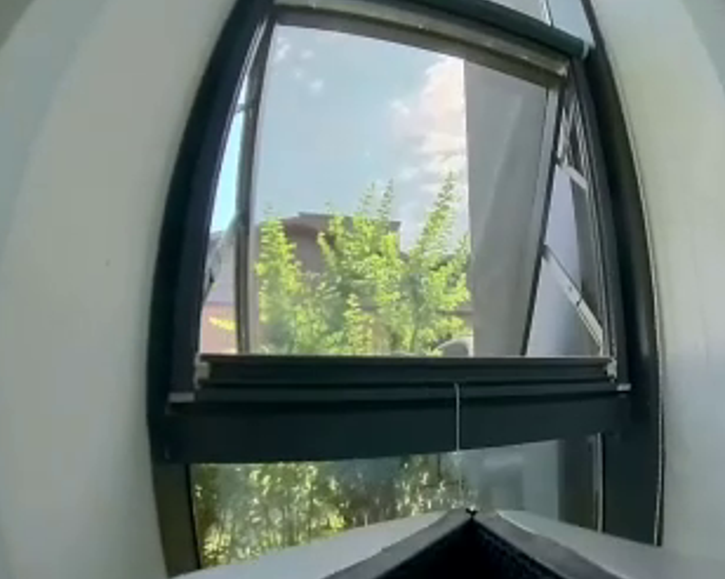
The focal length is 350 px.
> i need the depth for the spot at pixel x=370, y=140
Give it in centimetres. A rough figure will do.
76 centimetres.
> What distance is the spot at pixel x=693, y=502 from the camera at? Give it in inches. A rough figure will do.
14 inches.
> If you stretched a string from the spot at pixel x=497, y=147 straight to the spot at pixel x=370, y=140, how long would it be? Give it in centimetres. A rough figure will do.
30 centimetres.
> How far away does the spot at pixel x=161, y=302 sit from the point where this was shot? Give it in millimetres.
437 millimetres.
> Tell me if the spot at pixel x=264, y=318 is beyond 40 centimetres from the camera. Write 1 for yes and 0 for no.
1
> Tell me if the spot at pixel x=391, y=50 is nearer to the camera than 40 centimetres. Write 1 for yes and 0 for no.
0
